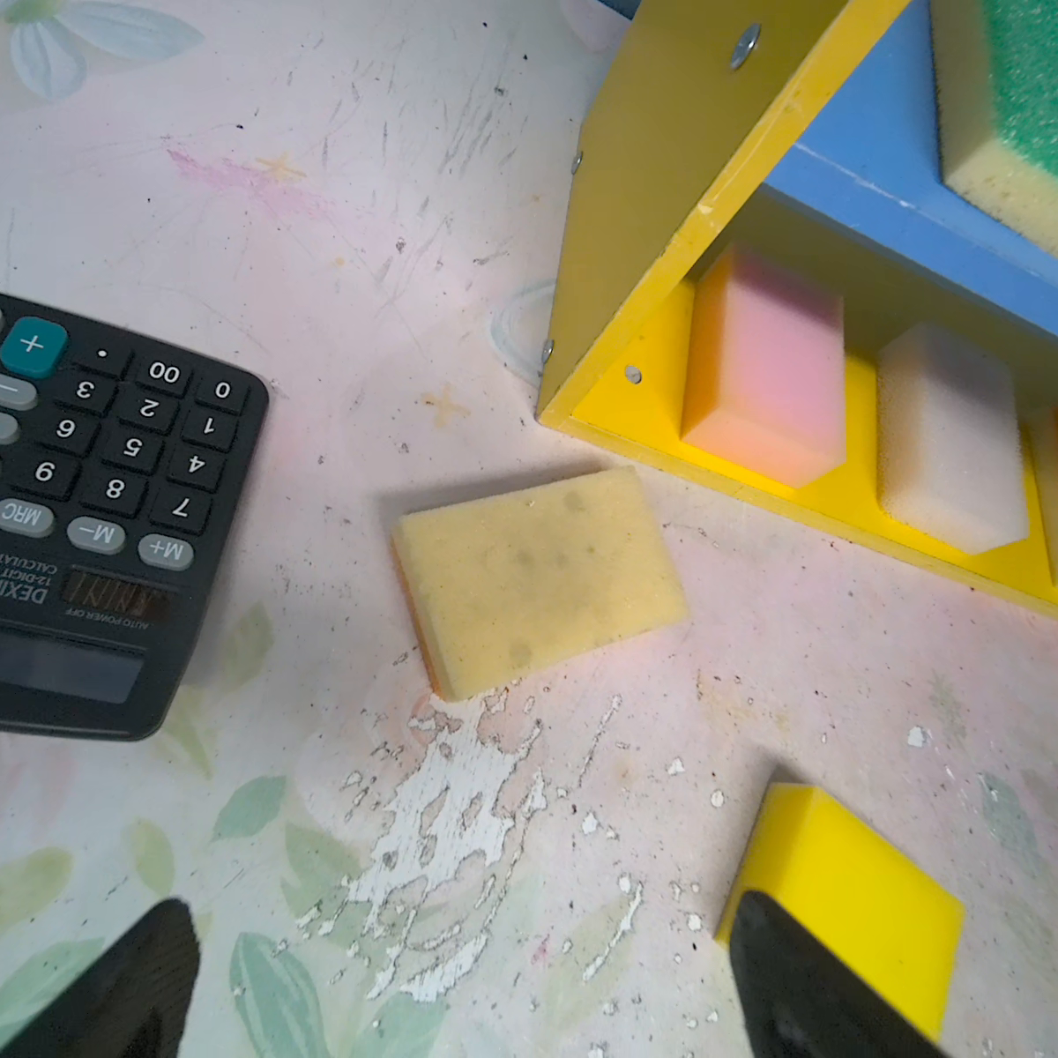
> To get the tan sponge at (535, 578) over to the black calculator at (0, 495), would it have to go right or left in the image?
(1) left
(2) right
(1)
> Is the tan sponge at (535, 578) narrow enough to go between the gripper's fingers at their full opening of 1 inch?
(1) Yes
(2) No
(2)
